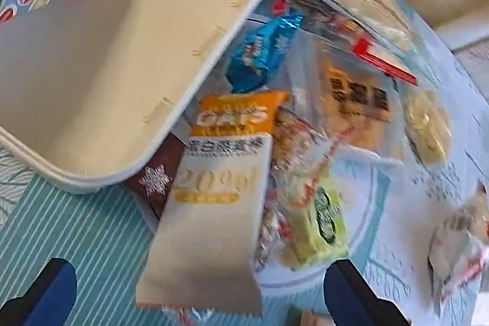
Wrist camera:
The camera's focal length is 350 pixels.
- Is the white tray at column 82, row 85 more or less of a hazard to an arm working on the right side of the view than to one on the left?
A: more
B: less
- B: less
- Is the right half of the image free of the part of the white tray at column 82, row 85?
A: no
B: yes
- B: yes
